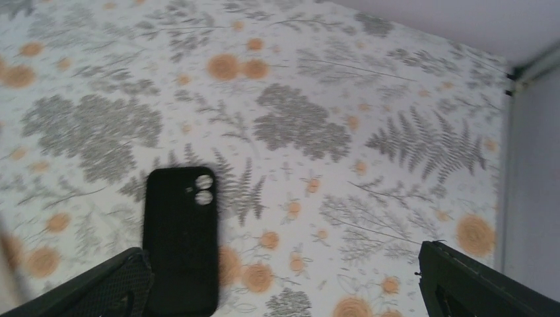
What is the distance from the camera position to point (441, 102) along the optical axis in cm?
37.7

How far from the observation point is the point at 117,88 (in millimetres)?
341

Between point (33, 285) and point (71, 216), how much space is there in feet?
0.226

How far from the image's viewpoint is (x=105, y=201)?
0.301 m

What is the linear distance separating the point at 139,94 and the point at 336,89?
245 mm

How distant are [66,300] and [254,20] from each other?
0.396 metres

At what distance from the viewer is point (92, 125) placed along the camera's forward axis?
32.4 centimetres

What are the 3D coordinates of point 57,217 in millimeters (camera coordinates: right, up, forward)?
(-233, -59, 292)

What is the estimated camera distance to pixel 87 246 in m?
0.287

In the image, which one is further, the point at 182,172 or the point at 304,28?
the point at 304,28

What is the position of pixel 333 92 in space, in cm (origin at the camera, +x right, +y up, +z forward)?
(6.7, 8.8, 36.6)

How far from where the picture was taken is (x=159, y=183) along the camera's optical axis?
309 mm

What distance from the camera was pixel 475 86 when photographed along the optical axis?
390 mm

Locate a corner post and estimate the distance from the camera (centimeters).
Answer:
[531,66], 40.5 centimeters

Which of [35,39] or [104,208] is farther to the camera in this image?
[35,39]

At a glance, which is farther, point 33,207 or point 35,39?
point 35,39

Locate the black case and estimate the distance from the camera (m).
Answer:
(179,238), 0.294 m

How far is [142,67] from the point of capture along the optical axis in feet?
1.155

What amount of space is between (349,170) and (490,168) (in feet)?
0.606
